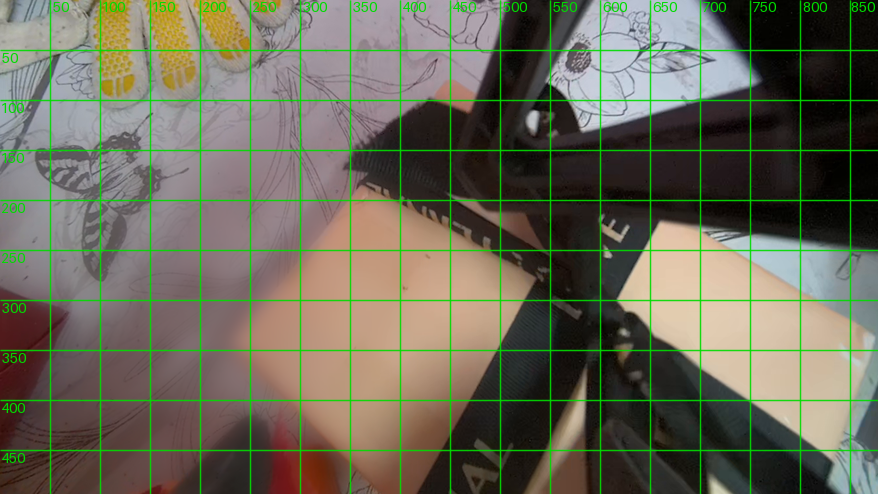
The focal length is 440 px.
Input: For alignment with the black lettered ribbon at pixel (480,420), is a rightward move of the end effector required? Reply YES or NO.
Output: YES.
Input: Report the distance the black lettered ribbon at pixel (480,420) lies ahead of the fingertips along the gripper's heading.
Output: ~30 mm.
